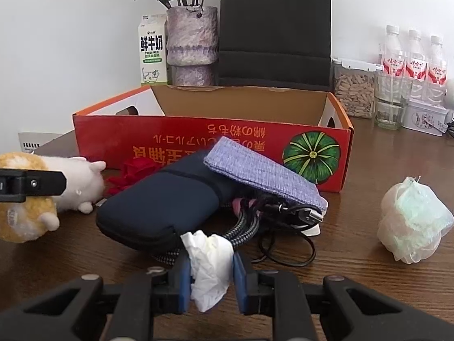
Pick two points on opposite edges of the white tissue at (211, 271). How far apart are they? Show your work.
Actual size: about 3.2 cm
Edges: (205, 235), (217, 303)
Apparent size = sqrt((217 - 205)^2 + (303 - 235)^2) = 69 px
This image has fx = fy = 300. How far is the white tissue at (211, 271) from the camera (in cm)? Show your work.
Depth = focal length * actual size / apparent size = 300 * 3.2 / 69 = 13.9 cm
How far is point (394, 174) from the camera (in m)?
0.35
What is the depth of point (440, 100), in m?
0.57
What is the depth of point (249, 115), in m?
0.53
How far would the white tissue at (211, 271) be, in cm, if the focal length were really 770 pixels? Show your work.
Depth = focal length * actual size / apparent size = 770 * 3.2 / 69 = 35.7 cm
